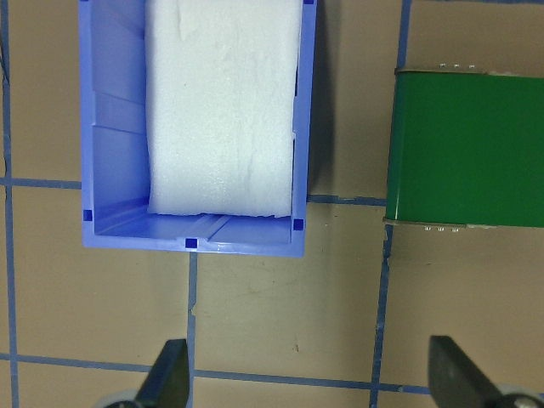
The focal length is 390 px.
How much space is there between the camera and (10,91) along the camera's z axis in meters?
0.48

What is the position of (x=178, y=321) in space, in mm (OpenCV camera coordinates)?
(-124, 152, 506)

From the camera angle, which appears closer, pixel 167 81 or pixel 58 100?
pixel 167 81

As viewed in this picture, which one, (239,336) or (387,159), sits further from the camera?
(239,336)

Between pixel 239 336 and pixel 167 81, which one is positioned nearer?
pixel 167 81

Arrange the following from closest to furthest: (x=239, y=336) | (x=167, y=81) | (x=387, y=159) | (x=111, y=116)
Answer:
(x=111, y=116) → (x=167, y=81) → (x=387, y=159) → (x=239, y=336)

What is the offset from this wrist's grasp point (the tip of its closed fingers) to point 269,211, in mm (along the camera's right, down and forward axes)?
(-20, -49, 290)

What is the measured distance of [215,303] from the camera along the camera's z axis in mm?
500

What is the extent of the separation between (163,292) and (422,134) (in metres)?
0.36

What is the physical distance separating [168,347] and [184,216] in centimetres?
32.3

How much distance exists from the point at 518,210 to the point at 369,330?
0.22 metres

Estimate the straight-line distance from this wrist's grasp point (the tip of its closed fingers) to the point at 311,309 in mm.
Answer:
345

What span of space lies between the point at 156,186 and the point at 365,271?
27.1 cm

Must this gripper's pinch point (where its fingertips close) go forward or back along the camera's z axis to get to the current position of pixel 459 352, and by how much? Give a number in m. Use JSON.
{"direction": "back", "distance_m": 0.031}

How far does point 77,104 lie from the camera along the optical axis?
47.7 cm

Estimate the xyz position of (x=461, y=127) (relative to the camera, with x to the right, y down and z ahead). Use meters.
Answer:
(0.189, -0.077, 0.400)

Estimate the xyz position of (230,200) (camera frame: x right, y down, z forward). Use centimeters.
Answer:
(-5.2, -0.4, 45.1)

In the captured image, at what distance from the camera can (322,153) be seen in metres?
0.47

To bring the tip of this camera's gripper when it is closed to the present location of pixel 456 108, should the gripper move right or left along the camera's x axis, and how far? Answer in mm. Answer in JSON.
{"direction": "right", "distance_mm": 171}

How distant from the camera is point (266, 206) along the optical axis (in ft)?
1.48

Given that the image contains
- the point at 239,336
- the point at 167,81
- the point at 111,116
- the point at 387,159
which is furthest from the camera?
the point at 239,336

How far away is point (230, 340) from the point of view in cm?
50.5

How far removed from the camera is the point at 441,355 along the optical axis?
132 millimetres

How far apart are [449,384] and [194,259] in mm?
400

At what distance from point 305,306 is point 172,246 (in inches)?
8.33

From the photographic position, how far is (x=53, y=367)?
0.52 meters

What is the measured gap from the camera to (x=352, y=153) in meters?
0.47
